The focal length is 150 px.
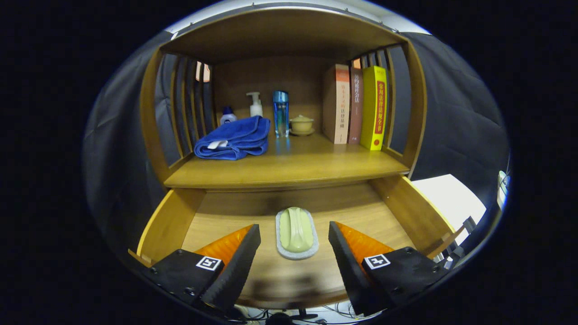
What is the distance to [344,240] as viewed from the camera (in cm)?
10.4

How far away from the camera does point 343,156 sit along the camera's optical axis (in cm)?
32.4

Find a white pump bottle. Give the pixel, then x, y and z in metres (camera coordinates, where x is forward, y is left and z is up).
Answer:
(255, 104), at (0.461, 0.130, 0.254)

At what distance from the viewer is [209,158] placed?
0.322 meters

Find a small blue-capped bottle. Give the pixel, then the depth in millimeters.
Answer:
(227, 116), 458 millimeters

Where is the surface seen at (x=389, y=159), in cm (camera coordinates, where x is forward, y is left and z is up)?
(30.6, -23.3, 2.6)

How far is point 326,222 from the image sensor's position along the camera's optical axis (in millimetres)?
298

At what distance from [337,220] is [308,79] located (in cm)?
53.3

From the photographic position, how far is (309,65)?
419mm

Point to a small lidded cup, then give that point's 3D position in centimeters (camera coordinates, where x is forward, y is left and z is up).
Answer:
(301, 124), at (46.1, -2.8, 16.3)

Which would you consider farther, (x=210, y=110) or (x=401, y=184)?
(x=210, y=110)

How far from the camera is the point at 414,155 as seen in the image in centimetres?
23.4

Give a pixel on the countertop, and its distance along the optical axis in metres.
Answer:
(289, 169), 0.273 metres

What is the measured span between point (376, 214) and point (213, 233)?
0.379 metres

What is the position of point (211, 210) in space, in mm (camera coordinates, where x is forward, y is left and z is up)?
(327, 211, -123)

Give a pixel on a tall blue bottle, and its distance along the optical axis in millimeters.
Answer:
(280,113), 466 millimeters

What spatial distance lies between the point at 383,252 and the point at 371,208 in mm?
283

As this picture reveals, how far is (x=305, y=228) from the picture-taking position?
249 mm

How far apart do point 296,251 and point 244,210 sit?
177mm

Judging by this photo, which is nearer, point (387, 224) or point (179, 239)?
point (179, 239)

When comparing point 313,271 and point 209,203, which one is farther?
point 209,203

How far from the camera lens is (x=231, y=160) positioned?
313 mm

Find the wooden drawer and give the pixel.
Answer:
(169, 221)
